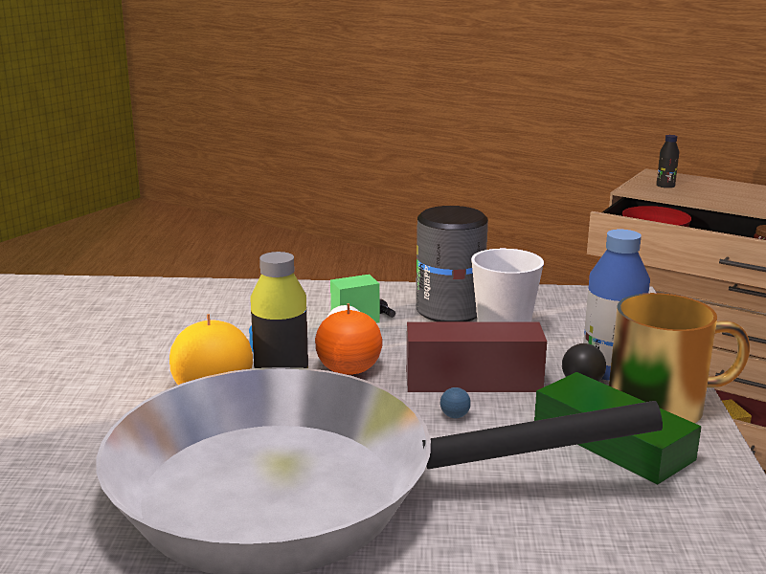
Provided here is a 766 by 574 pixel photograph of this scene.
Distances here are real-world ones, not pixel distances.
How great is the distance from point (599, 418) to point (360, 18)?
310.2 centimetres

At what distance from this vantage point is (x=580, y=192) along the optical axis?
10.839 ft

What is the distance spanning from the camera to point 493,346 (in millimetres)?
834

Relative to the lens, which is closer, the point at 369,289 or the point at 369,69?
the point at 369,289

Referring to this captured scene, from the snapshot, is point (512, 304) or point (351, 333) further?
point (512, 304)

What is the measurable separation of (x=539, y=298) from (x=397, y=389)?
272mm

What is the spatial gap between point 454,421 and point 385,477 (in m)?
0.11

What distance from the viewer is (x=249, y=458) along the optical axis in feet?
2.42

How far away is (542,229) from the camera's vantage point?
3.43m

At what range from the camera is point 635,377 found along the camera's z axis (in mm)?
788

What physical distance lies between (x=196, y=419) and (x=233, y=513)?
4.62 inches

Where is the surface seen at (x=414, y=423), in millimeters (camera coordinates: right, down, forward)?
(24, 104, 719)

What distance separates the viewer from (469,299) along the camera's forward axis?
0.98 meters

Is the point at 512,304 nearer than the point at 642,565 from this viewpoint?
No

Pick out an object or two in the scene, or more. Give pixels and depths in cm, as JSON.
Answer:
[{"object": "block", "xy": [356, 294], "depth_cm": 97.2}]

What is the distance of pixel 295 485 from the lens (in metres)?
0.70

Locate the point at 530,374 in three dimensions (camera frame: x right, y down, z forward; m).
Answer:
(0.133, 0.079, 0.845)

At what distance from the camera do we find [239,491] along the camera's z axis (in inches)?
27.46
